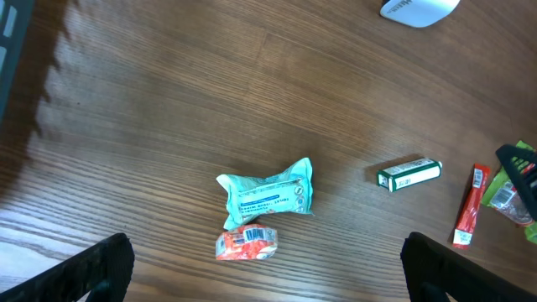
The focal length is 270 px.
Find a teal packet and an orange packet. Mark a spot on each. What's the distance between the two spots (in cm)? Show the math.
Teal packet: at (278, 193), depth ~ 33.6 cm
Orange packet: at (245, 243), depth ~ 32.8 cm
Difference across the image ~ 7.2 cm
Depth difference = 33.6 - 32.8 = 0.8 cm
Total distance = sqrt(difference across the image**2 + depth difference**2) = sqrt(7.2**2 + 0.8**2) = 7.2 cm
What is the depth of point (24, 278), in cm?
30.9
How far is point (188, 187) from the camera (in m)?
0.348
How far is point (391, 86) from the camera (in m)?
0.416
